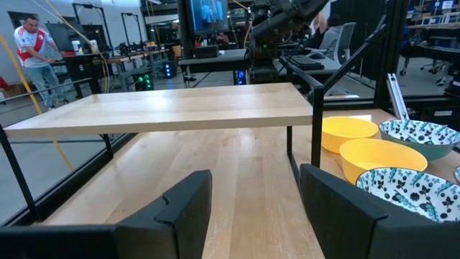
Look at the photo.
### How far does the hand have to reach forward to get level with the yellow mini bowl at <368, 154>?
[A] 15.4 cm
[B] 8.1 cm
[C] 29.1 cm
[C] 29.1 cm

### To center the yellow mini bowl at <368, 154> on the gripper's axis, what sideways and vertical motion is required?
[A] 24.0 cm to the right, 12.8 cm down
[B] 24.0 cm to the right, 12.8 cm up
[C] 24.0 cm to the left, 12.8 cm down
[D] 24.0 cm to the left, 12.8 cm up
[A] 24.0 cm to the right, 12.8 cm down

